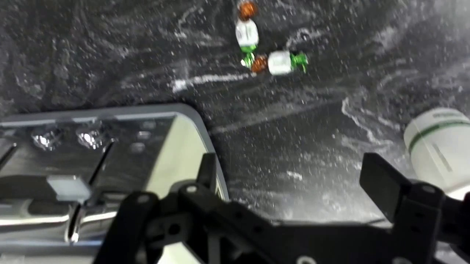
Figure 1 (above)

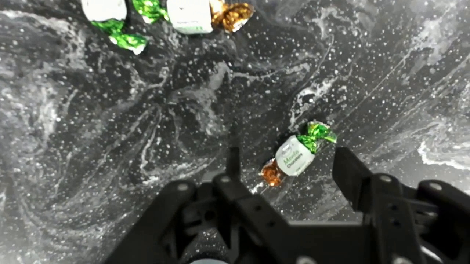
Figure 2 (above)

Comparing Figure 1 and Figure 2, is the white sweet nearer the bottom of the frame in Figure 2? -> Yes.
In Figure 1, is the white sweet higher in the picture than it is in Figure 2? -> Yes.
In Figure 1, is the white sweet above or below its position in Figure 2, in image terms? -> Above.
